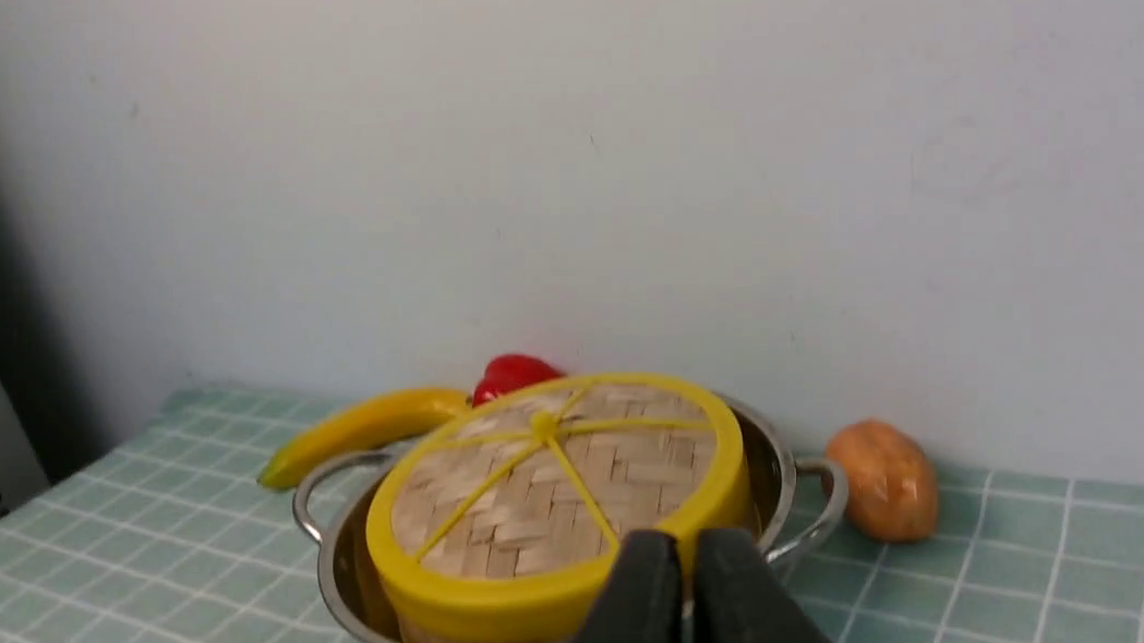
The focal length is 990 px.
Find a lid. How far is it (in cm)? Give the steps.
Location: (598, 457)
Edges: (389, 592), (730, 410)
Span in the image = √((730 - 389)² + (592 - 410)²) = 387 px
Actual span ≈ 21.8 cm
Depth = focal length · actual span / span in the image = 990 · 21.8 / 387 = 55.8 cm
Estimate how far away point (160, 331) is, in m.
1.034
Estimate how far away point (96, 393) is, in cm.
116.4
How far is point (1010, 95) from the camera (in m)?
0.542
